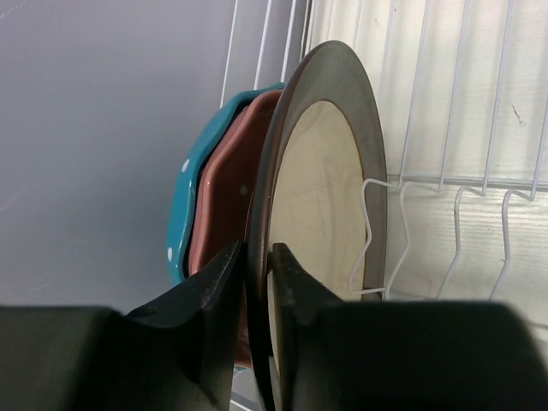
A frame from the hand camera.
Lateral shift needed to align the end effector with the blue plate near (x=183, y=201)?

Left: 4.0 centimetres.

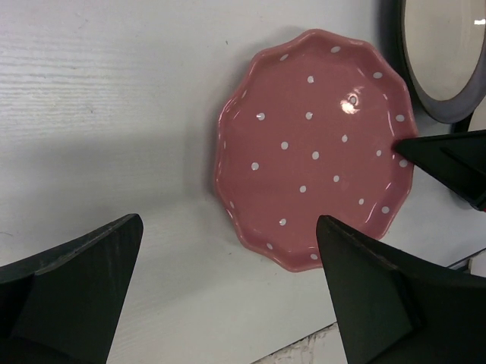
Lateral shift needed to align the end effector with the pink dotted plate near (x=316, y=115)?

Right: 6.9 centimetres.

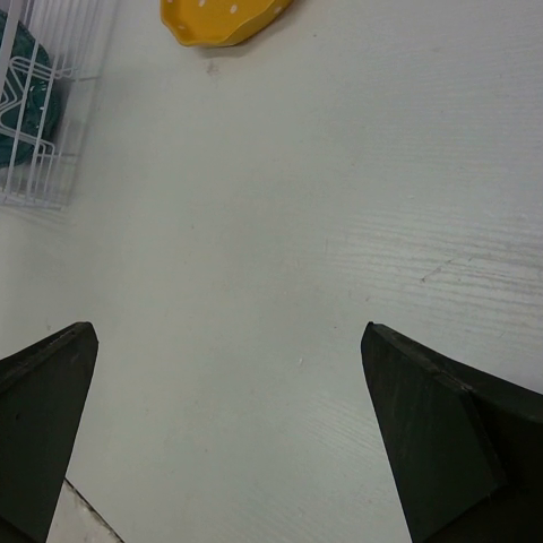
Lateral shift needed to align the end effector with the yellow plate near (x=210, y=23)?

Left: 1.6 centimetres.

